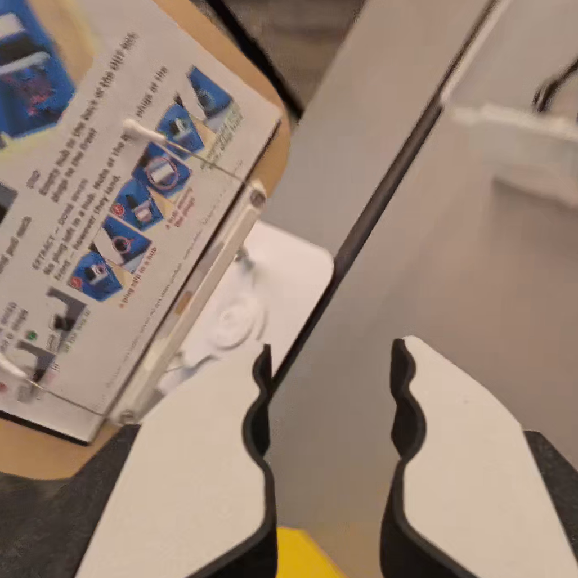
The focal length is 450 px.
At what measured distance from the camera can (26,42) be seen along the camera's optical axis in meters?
0.31

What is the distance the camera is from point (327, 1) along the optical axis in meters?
1.94

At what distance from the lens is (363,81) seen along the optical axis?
555 mm

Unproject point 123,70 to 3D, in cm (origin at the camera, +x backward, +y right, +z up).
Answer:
(-32.9, -10.0, 12.8)

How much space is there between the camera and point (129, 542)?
6.6 centimetres

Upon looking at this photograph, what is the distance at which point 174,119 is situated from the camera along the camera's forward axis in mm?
343

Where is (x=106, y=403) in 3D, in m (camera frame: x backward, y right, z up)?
(-0.345, -0.134, -0.090)

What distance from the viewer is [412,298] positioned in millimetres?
406

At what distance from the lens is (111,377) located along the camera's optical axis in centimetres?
34.4

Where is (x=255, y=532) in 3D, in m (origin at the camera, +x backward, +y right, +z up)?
(-0.066, -0.005, -0.039)

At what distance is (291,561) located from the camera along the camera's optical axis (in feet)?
0.97

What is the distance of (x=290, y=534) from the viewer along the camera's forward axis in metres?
0.34
